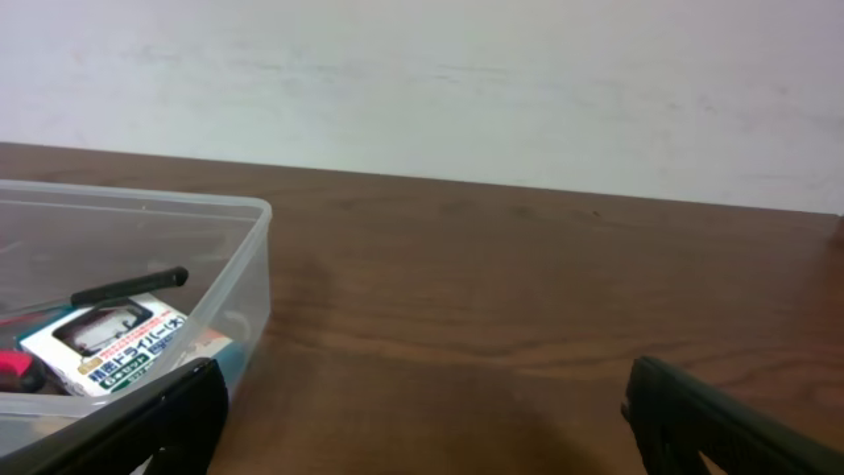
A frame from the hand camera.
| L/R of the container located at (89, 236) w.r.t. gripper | Left. |
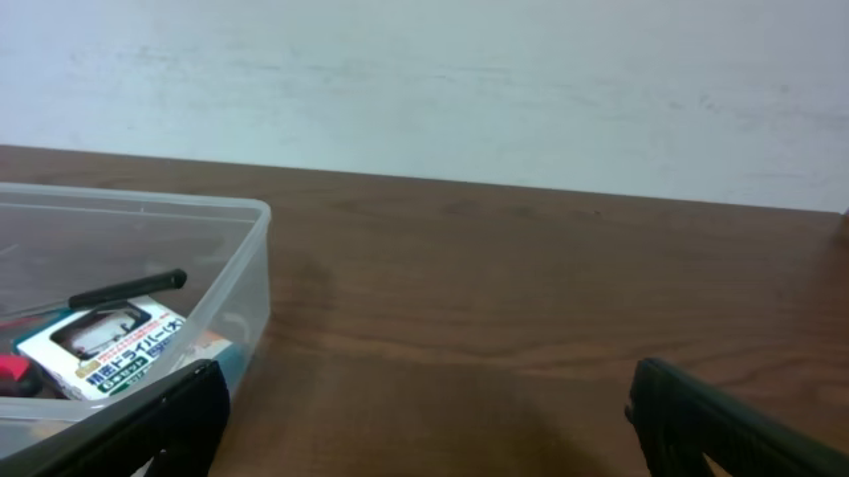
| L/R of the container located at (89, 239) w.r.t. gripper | Left. |
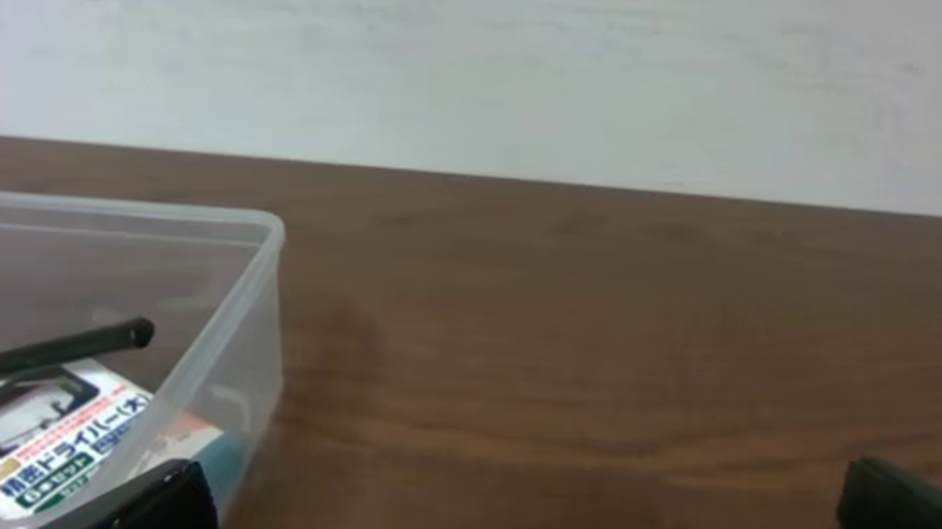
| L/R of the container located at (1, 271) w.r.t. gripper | Left. |
